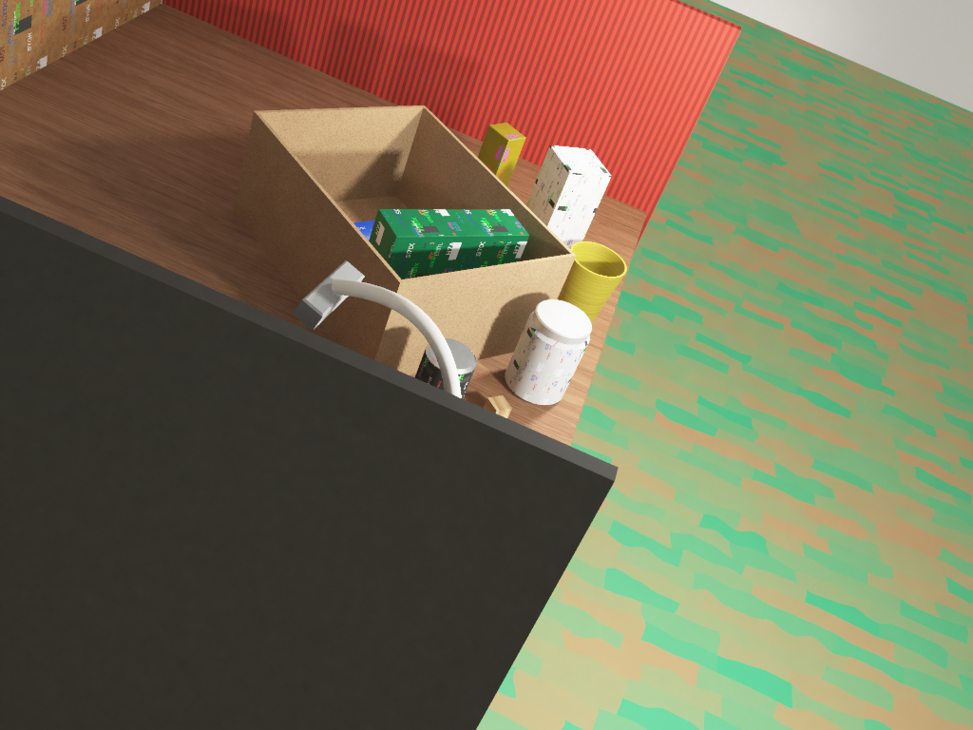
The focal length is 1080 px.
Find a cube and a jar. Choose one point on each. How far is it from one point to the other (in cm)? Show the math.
Cube: pixel (498, 406), depth ≈ 143.7 cm
Jar: pixel (548, 352), depth ≈ 144.3 cm
Offset in the image plane ≈ 9.8 cm
Depth offset = 144.3 − 143.7 = 0.6 cm
Straight-line distance = √(offset in the image plane² + depth offset²) = √(9.8² + 0.6²) = 9.8 cm
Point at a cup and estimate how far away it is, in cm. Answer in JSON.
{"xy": [591, 284], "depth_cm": 162.4}
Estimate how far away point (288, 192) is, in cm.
149.6
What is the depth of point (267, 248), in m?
1.571
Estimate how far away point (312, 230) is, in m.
1.465
